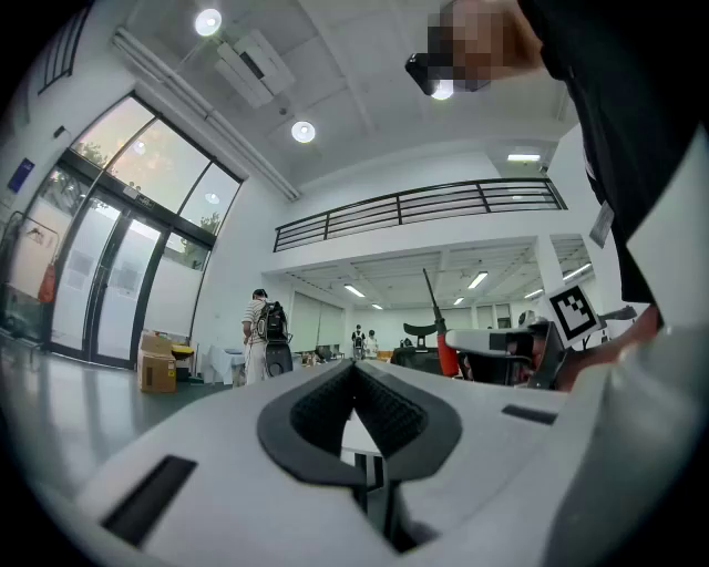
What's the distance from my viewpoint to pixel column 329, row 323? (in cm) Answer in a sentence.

Pixel column 329, row 323 appears at a camera distance of 690.7 centimeters.

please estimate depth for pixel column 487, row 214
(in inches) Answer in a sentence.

Looking through the camera, pixel column 487, row 214 is about 83.0 inches away.

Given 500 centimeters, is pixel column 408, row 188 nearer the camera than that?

yes

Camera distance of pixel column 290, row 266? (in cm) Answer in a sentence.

Measured from the camera, pixel column 290, row 266 is 340.7 centimeters away.

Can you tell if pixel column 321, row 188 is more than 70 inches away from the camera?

yes

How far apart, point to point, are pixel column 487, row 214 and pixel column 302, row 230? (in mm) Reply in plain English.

Straight-line distance, pixel column 487, row 214 to pixel column 302, row 230: 3747 millimeters.

